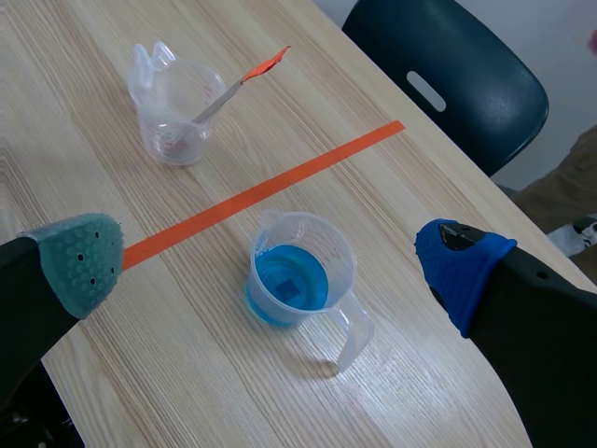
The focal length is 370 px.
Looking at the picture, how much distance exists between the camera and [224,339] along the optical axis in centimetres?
34.9

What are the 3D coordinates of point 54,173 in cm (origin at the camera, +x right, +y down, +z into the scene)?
(-26.1, -5.1, 37.7)

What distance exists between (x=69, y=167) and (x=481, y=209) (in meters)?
0.54

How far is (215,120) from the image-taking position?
1.472 ft

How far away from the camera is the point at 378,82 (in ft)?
2.02

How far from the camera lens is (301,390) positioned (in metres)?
0.35

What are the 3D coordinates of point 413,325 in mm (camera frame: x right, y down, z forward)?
(125, 118, 416)

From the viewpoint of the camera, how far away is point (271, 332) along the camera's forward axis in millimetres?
365

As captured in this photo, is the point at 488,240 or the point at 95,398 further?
the point at 95,398

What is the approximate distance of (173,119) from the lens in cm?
35.0

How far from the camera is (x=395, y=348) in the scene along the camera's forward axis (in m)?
0.40

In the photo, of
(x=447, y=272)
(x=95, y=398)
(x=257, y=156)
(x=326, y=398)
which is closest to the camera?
(x=447, y=272)

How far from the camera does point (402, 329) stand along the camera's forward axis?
1.340 feet

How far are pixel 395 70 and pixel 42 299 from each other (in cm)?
79.2

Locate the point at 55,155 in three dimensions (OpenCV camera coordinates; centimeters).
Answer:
(-26.7, -7.1, 38.7)

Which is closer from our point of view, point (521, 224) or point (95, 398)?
point (95, 398)

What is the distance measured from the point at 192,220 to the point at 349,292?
0.19 metres

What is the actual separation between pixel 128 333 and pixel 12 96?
305 millimetres

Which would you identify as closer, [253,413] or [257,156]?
[253,413]

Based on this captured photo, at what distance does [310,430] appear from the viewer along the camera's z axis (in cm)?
33.2

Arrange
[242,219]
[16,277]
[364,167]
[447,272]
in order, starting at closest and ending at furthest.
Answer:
[16,277], [447,272], [242,219], [364,167]

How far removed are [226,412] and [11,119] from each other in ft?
1.25

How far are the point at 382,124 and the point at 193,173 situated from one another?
30.2cm
